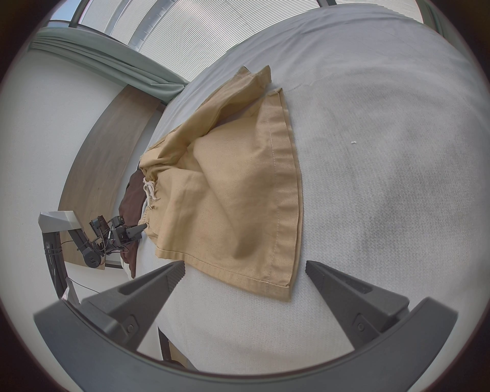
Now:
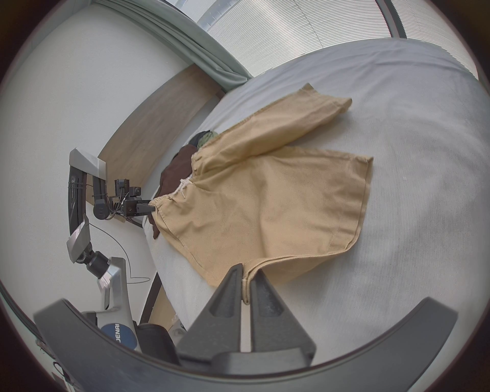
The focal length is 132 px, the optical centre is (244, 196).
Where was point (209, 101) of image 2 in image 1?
[152, 118]
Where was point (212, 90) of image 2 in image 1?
[152, 106]
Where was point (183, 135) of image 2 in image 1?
[133, 161]
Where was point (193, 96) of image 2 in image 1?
[134, 117]
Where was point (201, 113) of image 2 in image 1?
[146, 133]
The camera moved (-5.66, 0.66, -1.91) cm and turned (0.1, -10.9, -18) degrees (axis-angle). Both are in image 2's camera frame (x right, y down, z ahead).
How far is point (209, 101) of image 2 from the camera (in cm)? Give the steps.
Match in image 1: (152, 118)
Lens distortion: too large to triangulate
Estimated depth ≈ 105.7 cm
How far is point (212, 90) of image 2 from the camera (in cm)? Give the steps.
Match in image 1: (152, 106)
Lens distortion: too large to triangulate
Estimated depth ≈ 105.6 cm
